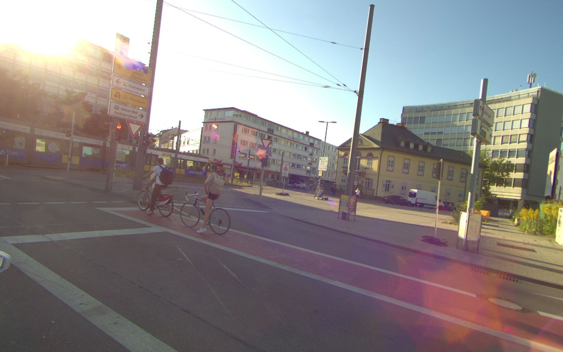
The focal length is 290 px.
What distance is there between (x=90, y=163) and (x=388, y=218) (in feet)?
86.7

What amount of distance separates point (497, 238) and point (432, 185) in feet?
145

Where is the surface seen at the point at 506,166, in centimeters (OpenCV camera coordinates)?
(4570, -345, 5910)

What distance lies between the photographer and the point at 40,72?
1713 inches

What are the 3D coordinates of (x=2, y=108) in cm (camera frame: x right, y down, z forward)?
(-3647, -940, 3763)

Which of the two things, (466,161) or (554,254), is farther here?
(466,161)

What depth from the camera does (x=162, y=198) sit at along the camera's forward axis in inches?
348

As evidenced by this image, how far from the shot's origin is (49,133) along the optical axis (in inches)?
920

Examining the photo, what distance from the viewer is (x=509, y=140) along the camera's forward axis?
66.6m

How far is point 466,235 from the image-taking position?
9909 mm

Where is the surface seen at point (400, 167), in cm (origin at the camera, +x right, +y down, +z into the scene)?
(2113, -289, 5206)

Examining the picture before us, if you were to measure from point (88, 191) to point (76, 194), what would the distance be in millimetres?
1843

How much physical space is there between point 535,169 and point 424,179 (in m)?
31.5

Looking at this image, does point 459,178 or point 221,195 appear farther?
point 459,178

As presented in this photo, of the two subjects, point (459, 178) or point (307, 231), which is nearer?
point (307, 231)

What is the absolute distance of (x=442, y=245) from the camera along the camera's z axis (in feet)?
33.6

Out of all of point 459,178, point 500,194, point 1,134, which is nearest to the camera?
point 1,134

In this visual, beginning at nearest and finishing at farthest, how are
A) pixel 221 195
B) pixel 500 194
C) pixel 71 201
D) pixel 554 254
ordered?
pixel 221 195
pixel 71 201
pixel 554 254
pixel 500 194

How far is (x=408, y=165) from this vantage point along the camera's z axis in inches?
2073

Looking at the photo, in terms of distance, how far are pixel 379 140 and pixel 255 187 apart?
2565 cm

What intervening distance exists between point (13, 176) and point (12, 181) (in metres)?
2.90

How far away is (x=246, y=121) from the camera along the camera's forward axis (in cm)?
6867

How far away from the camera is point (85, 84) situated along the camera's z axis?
48.3 m
